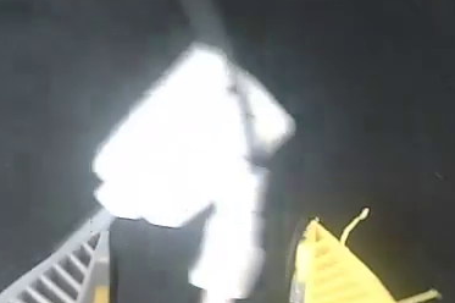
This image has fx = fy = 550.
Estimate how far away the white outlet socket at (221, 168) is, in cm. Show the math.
True span ≈ 5.0 cm
Opposite edges: (167, 226), (280, 108)
Apparent span = √((280 − 167)² + (226 − 108)²) = 163 px
Distance = focal length × true span ÷ apparent span = 550 × 5.0 ÷ 163 = 16.9 cm
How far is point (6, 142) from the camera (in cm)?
16.8
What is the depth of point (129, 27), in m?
0.16
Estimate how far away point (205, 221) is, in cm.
17.7
